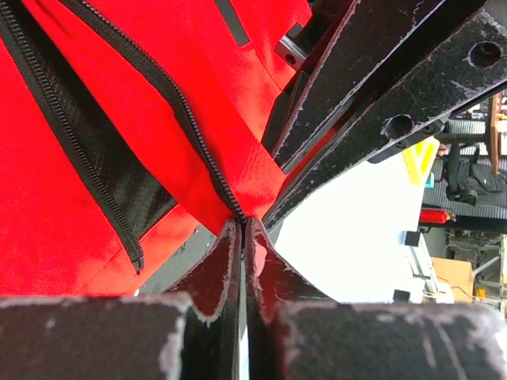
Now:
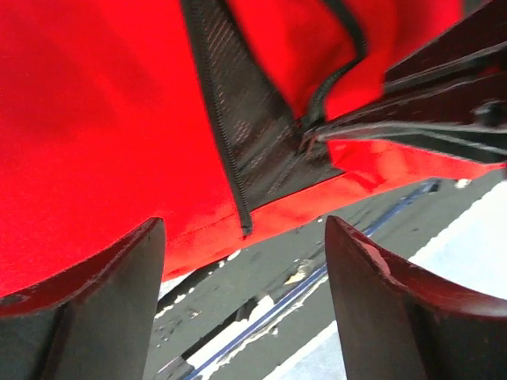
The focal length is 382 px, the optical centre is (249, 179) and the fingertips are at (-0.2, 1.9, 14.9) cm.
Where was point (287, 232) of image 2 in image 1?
[174, 254]
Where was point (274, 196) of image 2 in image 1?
[151, 222]
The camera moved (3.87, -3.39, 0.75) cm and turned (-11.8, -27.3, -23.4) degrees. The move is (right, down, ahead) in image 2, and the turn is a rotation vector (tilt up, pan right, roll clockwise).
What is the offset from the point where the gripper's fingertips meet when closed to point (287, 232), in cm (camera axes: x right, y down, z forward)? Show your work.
Same point in image 1: (174, 254)
Lens distortion: small
Without the rotation = (174, 254) rotated by (11.8, 27.3, 23.4) degrees = (347, 177)
Disparity in x = 347 - 287 = 60 px
Pixels from centre = 347 - 249 = 98 px
Depth = (focal length * move right - pixels from centre * move ahead) / disparity = (382 * 3.87 - 98 * 0.75) / 60 = (1478.34 - 73.5) / 60 = 1404.84 / 60 = 23.4 cm
Right of the camera = (x - centre x) * depth / focal length = (287 - 249) * 23.4 / 382 = 2.3 cm
Down from the camera = (y - centre y) * depth / focal length = (232 - 179) * 23.4 / 382 = 3.2 cm
From the fingertips = (right, down, depth) - fingertips = (2.3, 3.2, 23.4) - (-0.2, 1.9, 14.9) = (2.5, 1.3, 8.5) cm
If I closed now, would that point be between the fingertips? no
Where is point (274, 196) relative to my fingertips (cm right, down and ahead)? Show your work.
Same point in image 1: (151, 222)
Lens distortion: small
Without the rotation = (151, 222) rotated by (11.8, 27.3, 23.4) degrees = (339, 139)
Disparity in x = 339 - 274 = 65 px
Pixels from centre = 339 - 249 = 90 px
Depth = (focal length * move right - pixels from centre * move ahead) / disparity = (382 * 3.87 - 90 * 0.75) / 65 = (1478.34 - 67.5) / 65 = 1410.84 / 65 = 21.7 cm
Right of the camera = (x - centre x) * depth / focal length = (274 - 249) * 21.7 / 382 = 1.4 cm
Down from the camera = (y - centre y) * depth / focal length = (196 - 179) * 21.7 / 382 = 1.0 cm
From the fingertips = (right, down, depth) - fingertips = (1.4, 1.0, 21.7) - (-0.2, 1.9, 14.9) = (1.6, -0.9, 6.8) cm
If I closed now, would that point be between the fingertips? no
